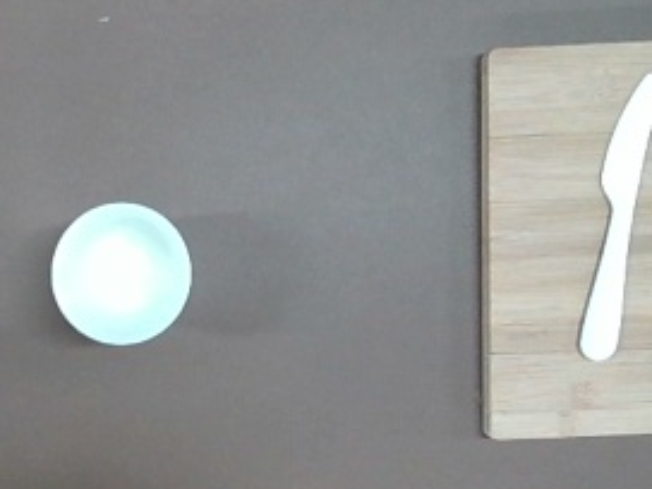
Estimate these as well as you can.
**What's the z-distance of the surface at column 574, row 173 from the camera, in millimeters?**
594 mm or so.

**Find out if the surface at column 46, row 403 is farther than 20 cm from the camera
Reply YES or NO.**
YES

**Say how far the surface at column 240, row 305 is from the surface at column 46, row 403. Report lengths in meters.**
Roughly 0.138 m in a straight line.

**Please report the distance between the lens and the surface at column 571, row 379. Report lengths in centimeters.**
Maybe 59.5 cm.

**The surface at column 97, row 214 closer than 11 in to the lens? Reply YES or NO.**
NO

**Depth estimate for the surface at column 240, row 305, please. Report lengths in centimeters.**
It's about 57.9 cm away.

